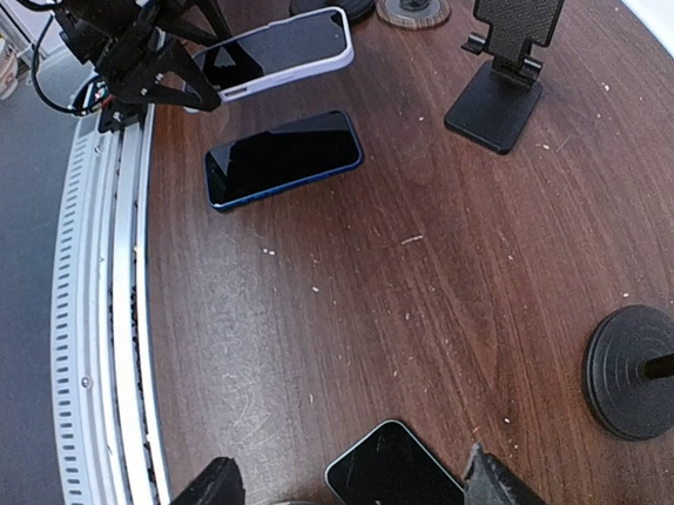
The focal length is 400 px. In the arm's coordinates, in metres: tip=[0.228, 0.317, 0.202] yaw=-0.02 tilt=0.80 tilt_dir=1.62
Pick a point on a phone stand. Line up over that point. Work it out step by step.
Phone stand: at (640, 364)
Spot straight below the gripper: (372, 441)
Offset right in the image: about 0.213 m
Offset up in the image: about 0.035 m
Image right, in the arm's axes = (cos(yaw), sin(yaw)) = (cos(-0.02), sin(-0.02)) = (1.000, -0.020)
Image up, in the arm's axes = (-sin(yaw), cos(yaw)) = (0.020, 1.000)
Move = offset right * image right + offset up * image up = 0.213 * (1.000, -0.020) + 0.035 * (0.020, 1.000) = (0.214, 0.031) m
New position = tip + move = (0.228, 0.317) + (0.214, 0.031) = (0.442, 0.348) m
Distance to move = sqrt(0.214^2 + 0.031^2) = 0.216 m
Lined up to begin with (within 0.02 m)? 0.216 >= 0.02, so no
